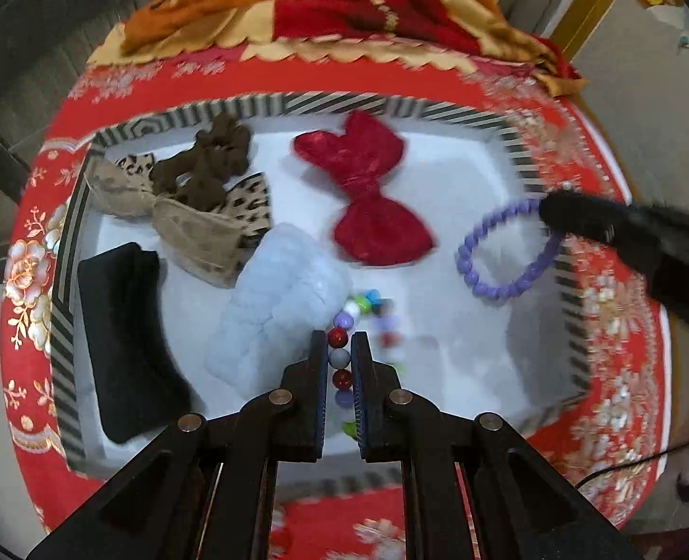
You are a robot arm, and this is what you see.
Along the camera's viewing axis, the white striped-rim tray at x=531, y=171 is 7.2 in out.
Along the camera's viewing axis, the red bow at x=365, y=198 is 6.5 in out.
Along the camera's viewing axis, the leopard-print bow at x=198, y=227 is 5.2 in out.
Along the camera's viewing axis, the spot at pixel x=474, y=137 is 8.5 in out.
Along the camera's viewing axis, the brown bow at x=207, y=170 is 6.2 in out.
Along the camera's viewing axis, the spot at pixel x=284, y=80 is 8.5 in out.
